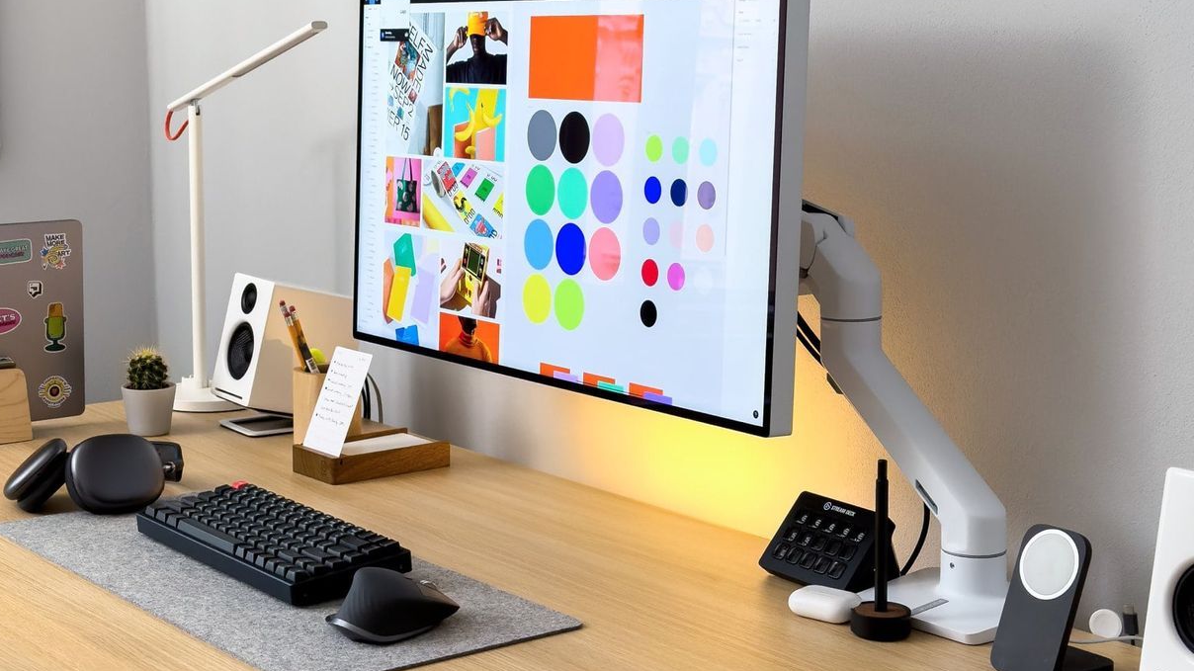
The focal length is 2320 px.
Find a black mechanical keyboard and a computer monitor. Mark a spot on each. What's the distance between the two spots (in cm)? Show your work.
Black mechanical keyboard: pixel (270, 542), depth ≈ 229.4 cm
Computer monitor: pixel (588, 178), depth ≈ 235.2 cm
Difference across the image ≈ 48.2 cm
Depth difference = 235.2 − 229.4 = 5.8 cm
Distance = √(difference across the image² + depth difference²) = √(48.2² + 5.8²) = 48.5 cm
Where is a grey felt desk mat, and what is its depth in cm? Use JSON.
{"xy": [265, 614], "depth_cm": 218.1}
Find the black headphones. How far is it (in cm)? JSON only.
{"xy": [97, 473], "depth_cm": 251.1}
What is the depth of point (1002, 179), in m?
2.221
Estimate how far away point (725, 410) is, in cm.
220.5
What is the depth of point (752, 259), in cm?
215.7
